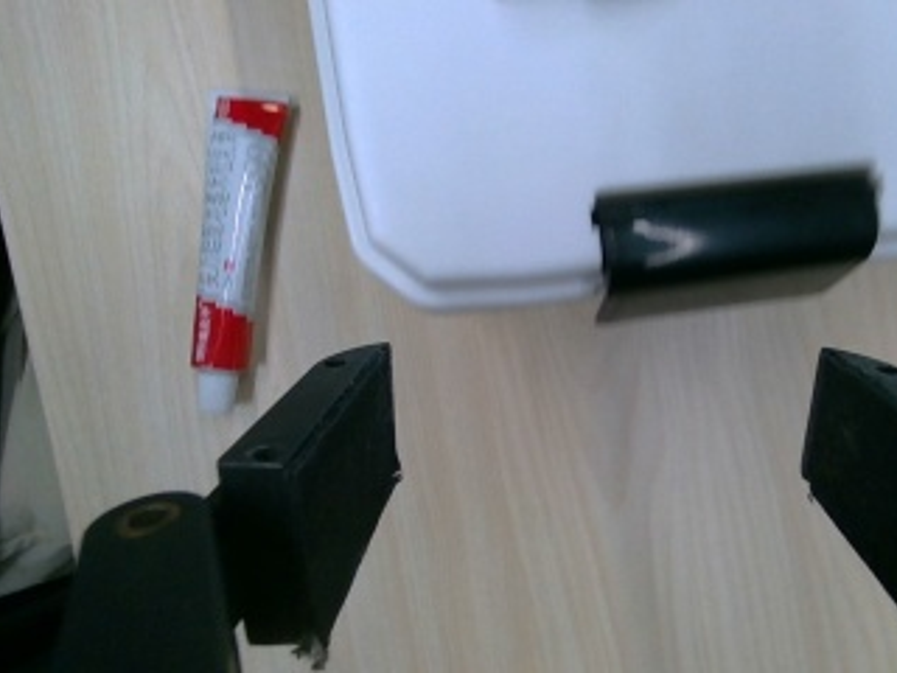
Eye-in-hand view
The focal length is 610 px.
If the lid were moved halfway toward the tube, would it then be left of the tube in the camera's view?
No

If I poke the lid on its right side, will it slide toward the centre of the photo?
Yes

For the longest reach from an image edge to the tube, should the arm enter from the left or right edge?
Right

Would `dist(the tube) > dist(the lid)` evaluate to true, with dist measured from the camera?
Yes

Scanning the photo bottom row first and moving up, which gets encountered earlier, the tube or the lid?
The tube

